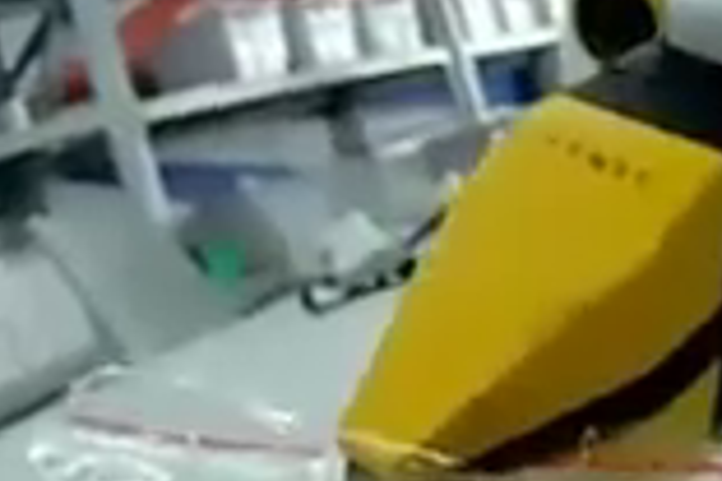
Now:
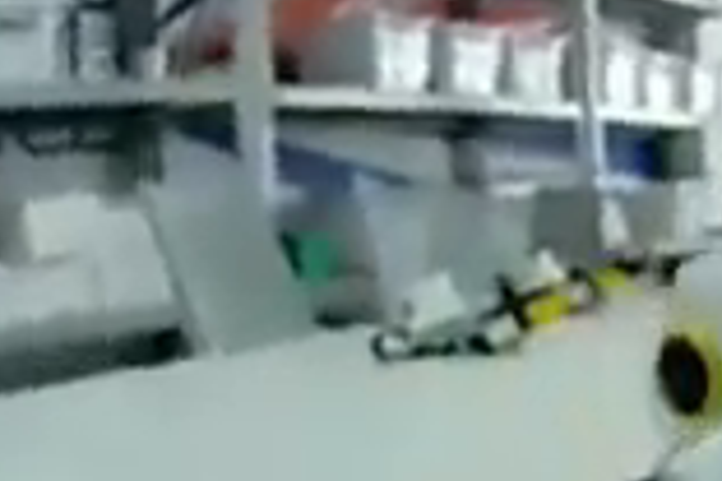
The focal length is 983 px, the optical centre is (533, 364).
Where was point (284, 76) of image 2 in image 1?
[146, 92]
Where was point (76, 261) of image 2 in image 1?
out of view
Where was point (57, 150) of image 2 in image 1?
out of view
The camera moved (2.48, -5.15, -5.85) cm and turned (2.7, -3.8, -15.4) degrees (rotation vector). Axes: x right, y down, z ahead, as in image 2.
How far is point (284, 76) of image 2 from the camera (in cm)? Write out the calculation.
In image 1: (146, 92)
Lens distortion: too large to triangulate
Depth by eye ~ 296.1 cm
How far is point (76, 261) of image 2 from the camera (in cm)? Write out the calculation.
In image 1: out of view, so can't triangulate
Depth by eye ~ 228.7 cm
